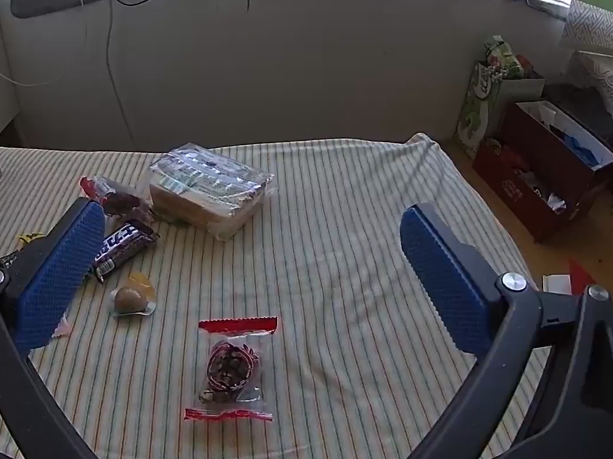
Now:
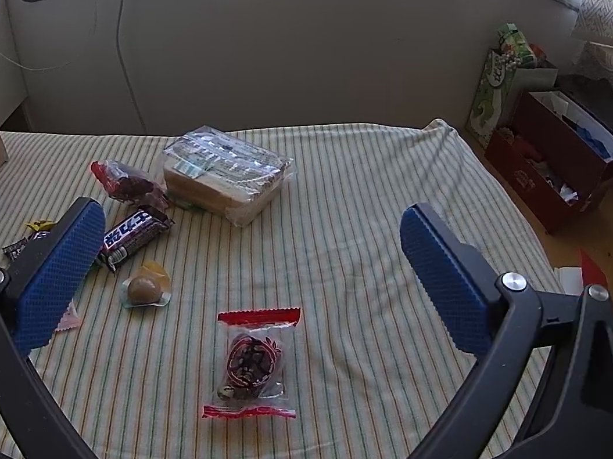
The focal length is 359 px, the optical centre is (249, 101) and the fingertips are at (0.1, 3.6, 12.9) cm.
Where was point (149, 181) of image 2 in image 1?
[135, 197]
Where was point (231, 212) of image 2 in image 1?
[213, 226]
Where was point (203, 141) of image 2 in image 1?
[187, 158]
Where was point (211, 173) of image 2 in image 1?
[194, 189]
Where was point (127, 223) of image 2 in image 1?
[114, 236]
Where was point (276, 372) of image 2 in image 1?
[253, 377]
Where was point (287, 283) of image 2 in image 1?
[266, 294]
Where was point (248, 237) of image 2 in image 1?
[230, 250]
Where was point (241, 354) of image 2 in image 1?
[220, 360]
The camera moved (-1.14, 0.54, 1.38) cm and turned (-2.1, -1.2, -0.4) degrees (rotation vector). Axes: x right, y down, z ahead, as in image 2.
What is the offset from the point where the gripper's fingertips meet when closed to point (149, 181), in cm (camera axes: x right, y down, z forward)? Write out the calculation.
Same point in image 1: (135, 197)
Lens distortion: small
Corrected for the turn = (135, 197) rotated by (2.1, 1.2, 0.4) degrees = (144, 182)
Shift in x = 144 - 149 = -5 px, too small to triangulate
Depth by eye ≈ 33.3 cm
Right of the camera ≈ -9.8 cm
Down from the camera ≈ 7.8 cm
Offset = (right, down, depth) - fingertips = (-9.8, 7.8, 33.3) - (0.1, 3.6, 12.9) = (-9.9, 4.2, 20.4) cm
Between the fingers? no
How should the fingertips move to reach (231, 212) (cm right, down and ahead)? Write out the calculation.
Same point in image 1: (213, 226)
Lens distortion: too large to triangulate
Depth by eye ≈ 29.9 cm
Right of the camera ≈ -1.6 cm
Down from the camera ≈ 9.6 cm
Offset = (right, down, depth) - fingertips = (-1.6, 9.6, 29.9) - (0.1, 3.6, 12.9) = (-1.7, 6.0, 17.0) cm
Between the fingers? no
